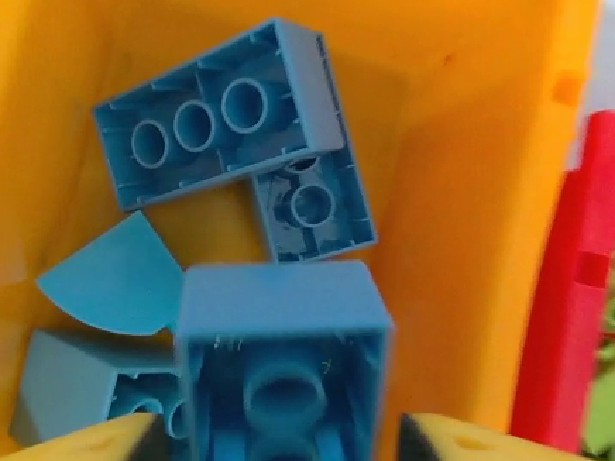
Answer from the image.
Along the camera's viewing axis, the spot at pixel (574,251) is 4.7 inches out.
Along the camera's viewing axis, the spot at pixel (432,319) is 5.3 inches out.
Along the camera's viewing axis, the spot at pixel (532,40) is 4.9 inches out.
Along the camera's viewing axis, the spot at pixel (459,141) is 5.7 inches out.
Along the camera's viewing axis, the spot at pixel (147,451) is 3.2 inches out.
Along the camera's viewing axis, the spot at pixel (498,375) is 4.5 inches out.
